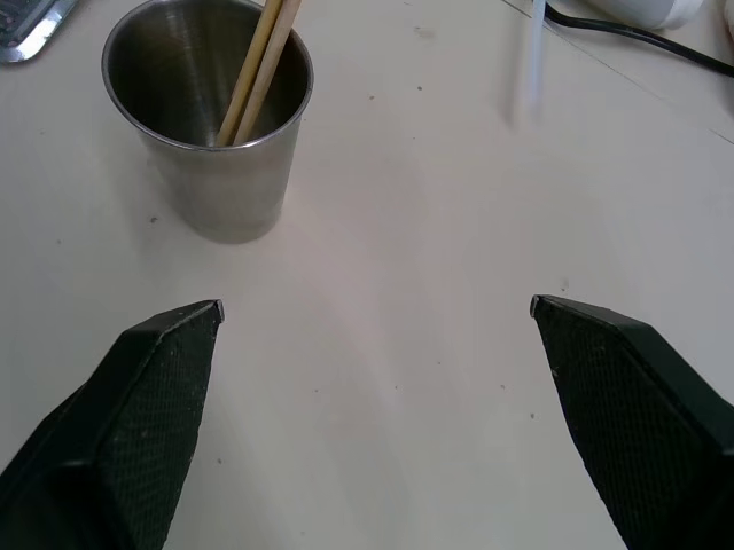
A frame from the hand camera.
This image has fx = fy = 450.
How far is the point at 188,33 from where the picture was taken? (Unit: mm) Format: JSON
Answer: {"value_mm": 167}
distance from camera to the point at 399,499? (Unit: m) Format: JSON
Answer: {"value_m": 0.191}
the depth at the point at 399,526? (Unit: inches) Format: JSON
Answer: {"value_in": 7.4}
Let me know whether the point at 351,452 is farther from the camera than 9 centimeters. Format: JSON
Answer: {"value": true}
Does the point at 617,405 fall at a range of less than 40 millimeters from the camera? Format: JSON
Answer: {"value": false}
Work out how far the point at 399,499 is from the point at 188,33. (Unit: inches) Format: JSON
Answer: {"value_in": 8.0}
